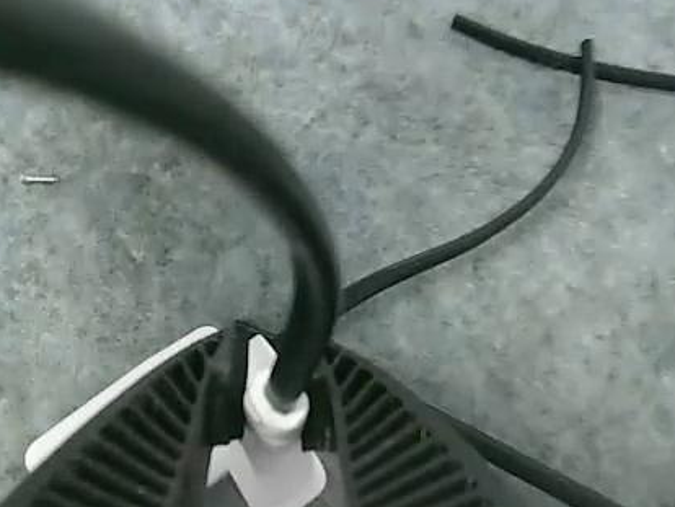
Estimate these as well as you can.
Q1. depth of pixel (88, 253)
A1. Roughly 18.9 centimeters.

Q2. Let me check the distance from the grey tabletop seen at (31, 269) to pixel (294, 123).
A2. The distance is about 7.9 centimeters.

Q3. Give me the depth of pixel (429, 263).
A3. Roughly 18.8 centimeters from the viewpoint.

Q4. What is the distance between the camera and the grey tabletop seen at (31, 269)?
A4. Maybe 18.7 centimeters.

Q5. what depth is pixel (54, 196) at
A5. About 19.4 centimeters.

